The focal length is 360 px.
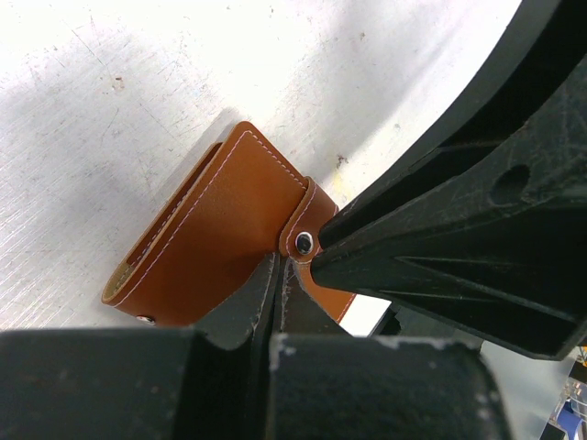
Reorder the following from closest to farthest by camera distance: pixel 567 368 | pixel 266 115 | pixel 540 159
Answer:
pixel 540 159 < pixel 266 115 < pixel 567 368

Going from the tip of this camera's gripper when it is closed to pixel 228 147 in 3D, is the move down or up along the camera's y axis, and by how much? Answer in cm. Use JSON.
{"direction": "up", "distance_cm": 4.5}

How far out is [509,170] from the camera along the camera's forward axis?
7.4 centimetres

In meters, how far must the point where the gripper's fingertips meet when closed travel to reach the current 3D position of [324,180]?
0.052

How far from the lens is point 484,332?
113 millimetres

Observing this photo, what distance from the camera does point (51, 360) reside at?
3.2 cm

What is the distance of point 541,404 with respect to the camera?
0.524 metres

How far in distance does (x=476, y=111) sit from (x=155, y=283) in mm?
111

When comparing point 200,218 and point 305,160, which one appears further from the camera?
point 305,160

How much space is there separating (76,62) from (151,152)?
3.4 cm

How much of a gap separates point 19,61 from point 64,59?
11mm

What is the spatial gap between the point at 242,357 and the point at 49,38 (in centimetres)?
11.1

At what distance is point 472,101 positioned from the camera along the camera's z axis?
96mm

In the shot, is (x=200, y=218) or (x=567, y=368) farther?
(x=567, y=368)

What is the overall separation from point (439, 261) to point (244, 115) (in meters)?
0.092

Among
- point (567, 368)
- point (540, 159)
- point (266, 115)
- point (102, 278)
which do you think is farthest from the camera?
point (567, 368)

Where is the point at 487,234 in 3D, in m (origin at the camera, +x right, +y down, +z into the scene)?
(0.050, 0.003, 0.092)

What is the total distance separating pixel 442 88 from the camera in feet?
0.719

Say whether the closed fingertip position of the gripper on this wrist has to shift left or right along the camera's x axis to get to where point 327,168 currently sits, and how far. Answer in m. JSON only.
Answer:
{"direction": "right", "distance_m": 0.023}

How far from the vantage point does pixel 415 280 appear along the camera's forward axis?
118mm

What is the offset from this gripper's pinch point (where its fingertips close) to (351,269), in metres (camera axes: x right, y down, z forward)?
(0.025, -0.002, -0.028)

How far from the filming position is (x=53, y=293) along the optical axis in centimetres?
11.7

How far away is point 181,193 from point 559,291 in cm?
12.2

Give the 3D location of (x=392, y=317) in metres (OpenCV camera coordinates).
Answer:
(0.070, 0.065, 0.249)

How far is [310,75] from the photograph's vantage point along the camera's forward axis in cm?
15.9

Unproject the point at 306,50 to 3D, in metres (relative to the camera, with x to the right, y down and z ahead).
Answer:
(0.007, -0.075, 0.156)

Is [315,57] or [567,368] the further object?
[567,368]
